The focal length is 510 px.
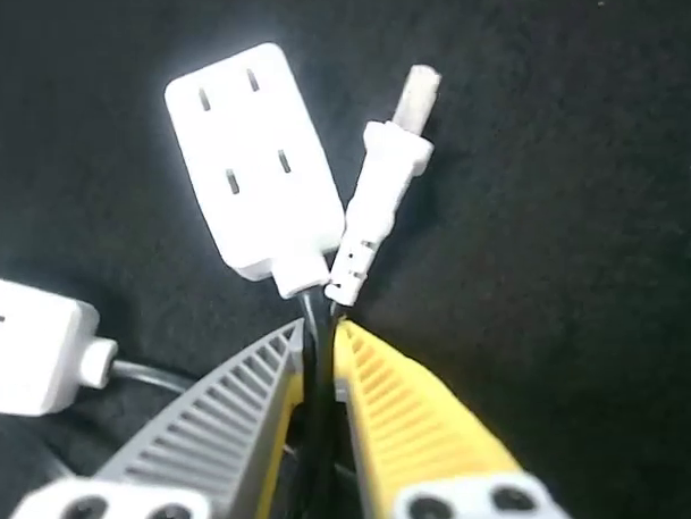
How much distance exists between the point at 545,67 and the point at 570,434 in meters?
0.089

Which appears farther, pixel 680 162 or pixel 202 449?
pixel 680 162

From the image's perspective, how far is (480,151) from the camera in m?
0.131

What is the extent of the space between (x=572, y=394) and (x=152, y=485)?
0.305 ft

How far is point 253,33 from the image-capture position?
0.140 m

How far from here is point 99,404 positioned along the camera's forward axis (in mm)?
130

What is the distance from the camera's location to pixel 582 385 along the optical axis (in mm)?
121

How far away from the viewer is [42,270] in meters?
0.136

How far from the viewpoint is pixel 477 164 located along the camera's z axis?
13.1 centimetres

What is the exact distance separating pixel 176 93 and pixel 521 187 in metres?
0.086

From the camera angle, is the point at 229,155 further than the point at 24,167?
No

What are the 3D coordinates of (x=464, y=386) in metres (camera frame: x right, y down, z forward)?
(0.028, 0.030, 0.125)

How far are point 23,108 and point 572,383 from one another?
0.160 m

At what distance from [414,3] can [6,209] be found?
0.404 ft

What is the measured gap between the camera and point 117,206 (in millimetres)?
135

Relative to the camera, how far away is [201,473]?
0.267ft

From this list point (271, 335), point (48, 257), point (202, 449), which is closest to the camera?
point (202, 449)

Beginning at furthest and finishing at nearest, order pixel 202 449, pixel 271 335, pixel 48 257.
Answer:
pixel 48 257, pixel 271 335, pixel 202 449

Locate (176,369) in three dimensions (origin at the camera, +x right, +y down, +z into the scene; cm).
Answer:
(-4.2, 2.7, 12.8)

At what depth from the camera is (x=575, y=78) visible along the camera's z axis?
5.13 inches

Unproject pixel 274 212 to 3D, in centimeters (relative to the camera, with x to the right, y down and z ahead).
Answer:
(-1.6, -1.1, 11.6)

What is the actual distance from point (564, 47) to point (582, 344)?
0.074 m

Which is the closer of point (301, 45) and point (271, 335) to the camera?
point (271, 335)
